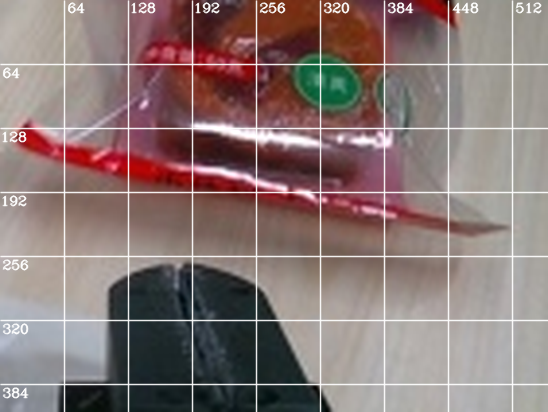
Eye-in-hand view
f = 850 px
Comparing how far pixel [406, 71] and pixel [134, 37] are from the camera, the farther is pixel [406, 71].
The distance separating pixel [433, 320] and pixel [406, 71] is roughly 7.5 cm.
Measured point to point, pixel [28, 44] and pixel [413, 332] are 12.5 cm apart.
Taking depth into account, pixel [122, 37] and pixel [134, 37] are 2.2 cm apart.
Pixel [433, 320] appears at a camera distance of 21.1 cm.
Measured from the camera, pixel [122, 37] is 23.8 cm away.
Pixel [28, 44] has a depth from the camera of 22.6 cm.
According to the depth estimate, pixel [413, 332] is 20.7 cm from the camera.
